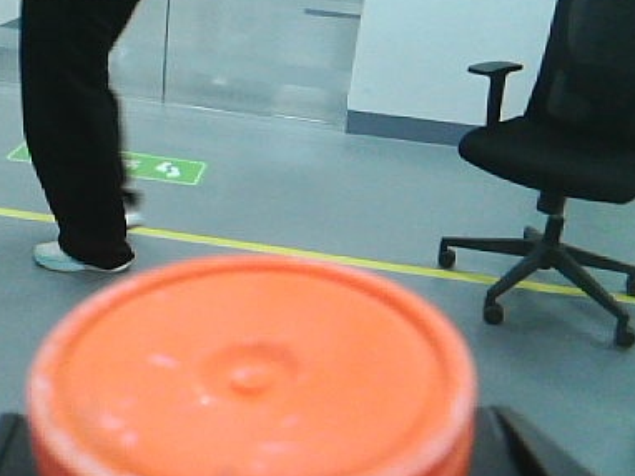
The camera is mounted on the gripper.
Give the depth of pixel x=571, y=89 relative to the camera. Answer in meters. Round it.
About 2.39 m.
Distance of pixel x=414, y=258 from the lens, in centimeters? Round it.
Somewhere near 261 cm.
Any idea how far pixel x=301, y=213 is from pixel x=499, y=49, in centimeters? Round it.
It comes to 134 cm.
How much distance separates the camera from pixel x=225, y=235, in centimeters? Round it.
Its depth is about 259 cm.
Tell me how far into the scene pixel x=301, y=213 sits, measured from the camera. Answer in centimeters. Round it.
Somewhere near 282 cm.
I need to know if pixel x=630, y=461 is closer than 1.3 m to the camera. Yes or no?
No
